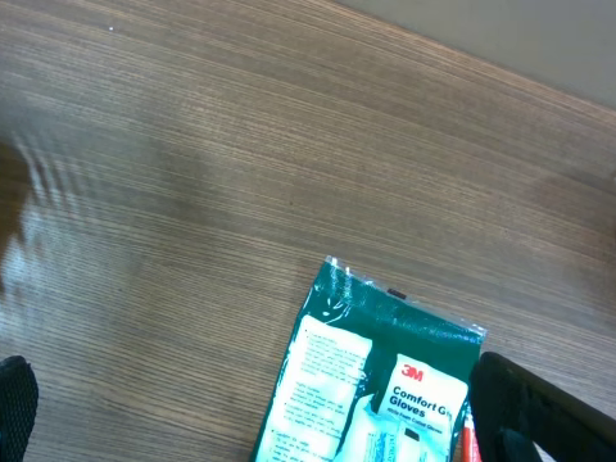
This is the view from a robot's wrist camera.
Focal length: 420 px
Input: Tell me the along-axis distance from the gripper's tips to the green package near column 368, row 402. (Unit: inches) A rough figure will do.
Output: 5 in
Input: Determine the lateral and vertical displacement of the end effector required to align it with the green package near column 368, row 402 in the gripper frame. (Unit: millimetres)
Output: 78 mm right and 155 mm down
